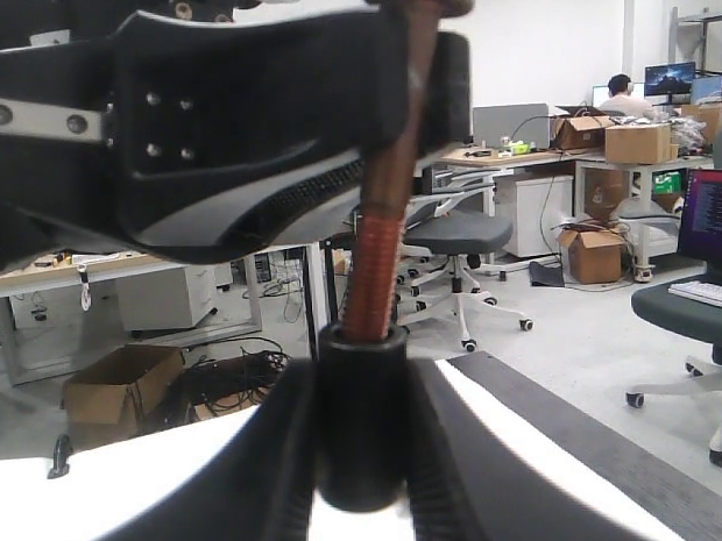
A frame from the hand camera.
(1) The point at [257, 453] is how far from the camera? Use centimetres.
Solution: I'd say 8.2 centimetres.
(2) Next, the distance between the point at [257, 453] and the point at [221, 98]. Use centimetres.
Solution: The distance is about 7.6 centimetres.
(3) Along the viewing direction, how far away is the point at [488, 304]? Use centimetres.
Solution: 293.7 centimetres.
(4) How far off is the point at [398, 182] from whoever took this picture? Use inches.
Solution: Approximately 4.0 inches.
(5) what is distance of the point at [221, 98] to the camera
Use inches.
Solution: Depth: 4.8 inches.
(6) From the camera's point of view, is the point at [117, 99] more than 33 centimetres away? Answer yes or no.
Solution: No
